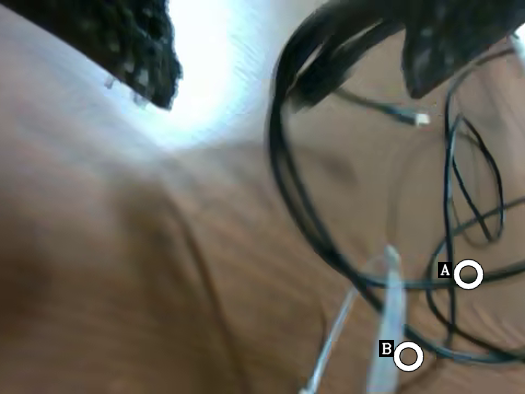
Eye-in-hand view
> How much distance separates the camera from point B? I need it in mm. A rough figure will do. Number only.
250
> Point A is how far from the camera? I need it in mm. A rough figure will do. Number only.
311
